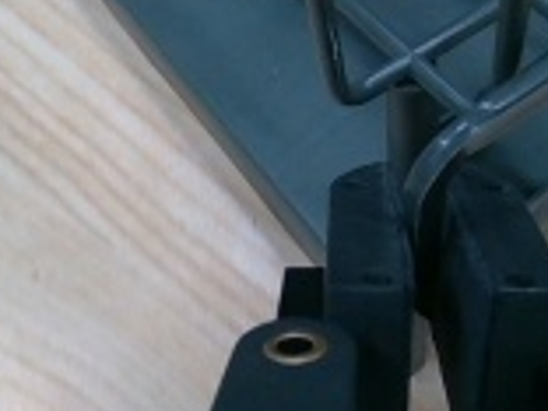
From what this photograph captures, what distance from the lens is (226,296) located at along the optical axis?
135 millimetres

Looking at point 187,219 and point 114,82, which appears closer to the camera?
point 187,219

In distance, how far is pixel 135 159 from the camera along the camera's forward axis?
154 millimetres

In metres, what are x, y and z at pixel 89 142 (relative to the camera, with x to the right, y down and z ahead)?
(-0.037, -0.013, 0.158)

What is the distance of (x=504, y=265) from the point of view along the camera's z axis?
7.3 cm

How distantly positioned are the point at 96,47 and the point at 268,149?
0.220 ft

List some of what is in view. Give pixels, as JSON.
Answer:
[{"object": "bent rim wire", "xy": [430, 180]}]

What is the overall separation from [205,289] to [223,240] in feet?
0.033

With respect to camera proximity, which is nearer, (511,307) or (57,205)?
(511,307)

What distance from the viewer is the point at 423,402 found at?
10.9cm

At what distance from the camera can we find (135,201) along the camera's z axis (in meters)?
0.149

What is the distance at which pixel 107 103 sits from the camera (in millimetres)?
163

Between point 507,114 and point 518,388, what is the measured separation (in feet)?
0.092

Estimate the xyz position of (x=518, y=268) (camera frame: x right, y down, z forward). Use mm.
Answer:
(24, 6, 73)

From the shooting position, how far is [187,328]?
0.133 metres

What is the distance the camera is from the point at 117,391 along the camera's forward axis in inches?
5.11

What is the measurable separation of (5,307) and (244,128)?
0.181 ft

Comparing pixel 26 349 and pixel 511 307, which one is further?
pixel 26 349
